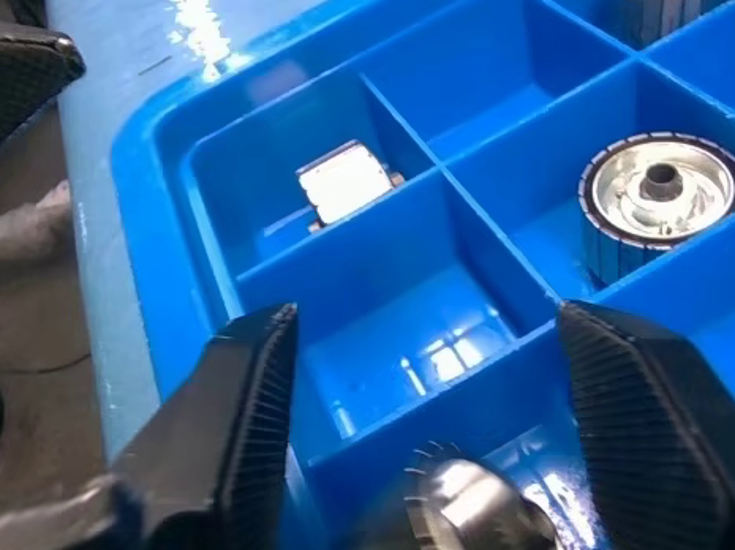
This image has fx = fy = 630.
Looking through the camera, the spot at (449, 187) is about 0.15 metres away.
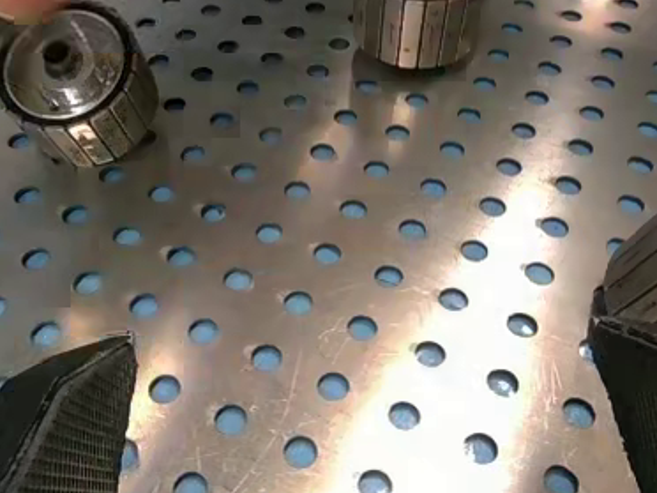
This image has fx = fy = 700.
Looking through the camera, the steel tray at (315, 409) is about 0.16 metres away.
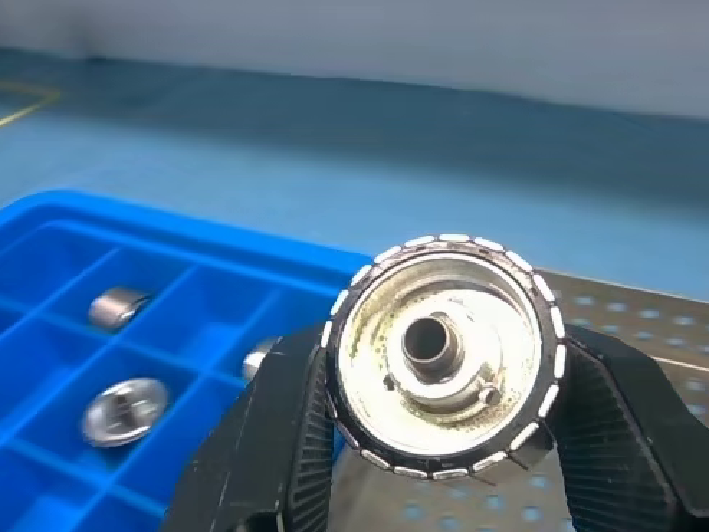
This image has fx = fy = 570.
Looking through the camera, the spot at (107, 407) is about 0.24 metres away.
